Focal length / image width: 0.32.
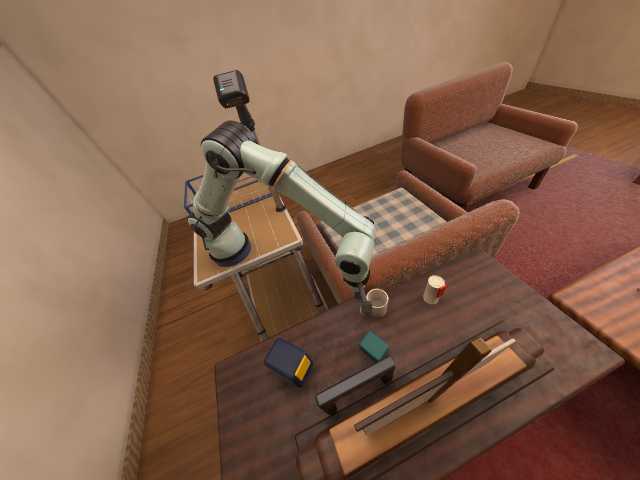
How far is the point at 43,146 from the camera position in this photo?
5.378 ft

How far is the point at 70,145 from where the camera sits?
6.227 ft

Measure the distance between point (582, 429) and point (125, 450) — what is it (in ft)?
7.978

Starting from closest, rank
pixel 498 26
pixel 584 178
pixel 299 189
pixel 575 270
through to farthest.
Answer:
1. pixel 299 189
2. pixel 575 270
3. pixel 584 178
4. pixel 498 26

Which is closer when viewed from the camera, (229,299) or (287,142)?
(229,299)

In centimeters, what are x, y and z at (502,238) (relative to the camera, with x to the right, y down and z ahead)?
(90.5, -0.7, 112.9)

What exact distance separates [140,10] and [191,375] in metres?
2.831

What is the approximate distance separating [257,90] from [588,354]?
301.1cm

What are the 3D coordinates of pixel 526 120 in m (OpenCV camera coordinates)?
(1.863, -1.078, 2.054)

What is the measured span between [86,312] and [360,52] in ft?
11.170

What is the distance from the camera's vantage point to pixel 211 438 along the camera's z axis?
4.452 feet

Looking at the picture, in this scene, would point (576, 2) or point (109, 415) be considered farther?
point (576, 2)

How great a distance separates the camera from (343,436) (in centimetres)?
63.2

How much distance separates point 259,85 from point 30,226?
2.161 m

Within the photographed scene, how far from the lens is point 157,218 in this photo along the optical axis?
109.95 inches

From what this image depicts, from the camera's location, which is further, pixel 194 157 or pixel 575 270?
pixel 194 157

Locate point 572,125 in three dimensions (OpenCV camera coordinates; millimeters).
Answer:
(2011, -912, 1813)

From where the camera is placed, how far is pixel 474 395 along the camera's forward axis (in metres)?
0.641

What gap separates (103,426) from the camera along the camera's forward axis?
126.1 cm

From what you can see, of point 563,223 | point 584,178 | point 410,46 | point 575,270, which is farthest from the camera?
point 410,46

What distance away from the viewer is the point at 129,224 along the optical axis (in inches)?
87.33

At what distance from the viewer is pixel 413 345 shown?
0.849 metres

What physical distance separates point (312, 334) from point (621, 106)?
4899 millimetres
